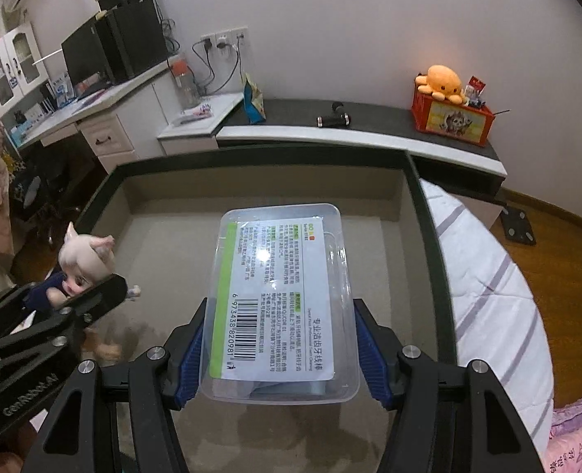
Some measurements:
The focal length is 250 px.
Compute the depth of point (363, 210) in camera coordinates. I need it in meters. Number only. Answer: 0.209
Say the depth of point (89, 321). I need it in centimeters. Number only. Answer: 9.3
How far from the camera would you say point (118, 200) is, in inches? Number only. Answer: 8.6
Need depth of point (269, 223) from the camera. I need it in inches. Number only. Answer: 4.6
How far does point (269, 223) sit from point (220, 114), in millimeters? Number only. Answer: 1046
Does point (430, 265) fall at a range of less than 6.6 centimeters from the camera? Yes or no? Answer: No
